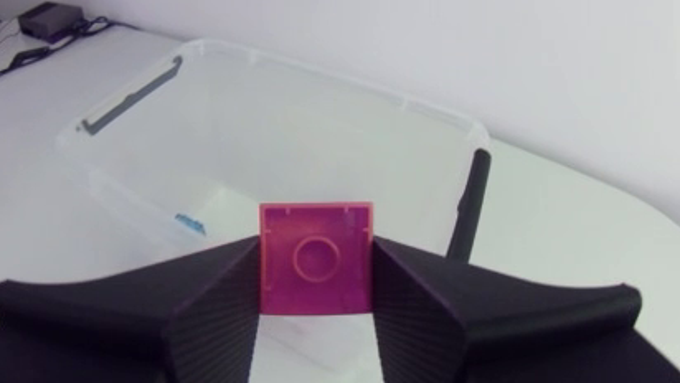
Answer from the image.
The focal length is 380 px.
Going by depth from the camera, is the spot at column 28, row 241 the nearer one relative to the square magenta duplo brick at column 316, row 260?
Nope.
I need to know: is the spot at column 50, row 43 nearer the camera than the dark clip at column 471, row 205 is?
Nope.
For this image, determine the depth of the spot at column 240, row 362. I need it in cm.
7.9 cm.
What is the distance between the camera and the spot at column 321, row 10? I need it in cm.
52.1 cm.
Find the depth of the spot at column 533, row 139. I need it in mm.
519 mm.
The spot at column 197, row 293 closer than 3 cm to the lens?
Nope.
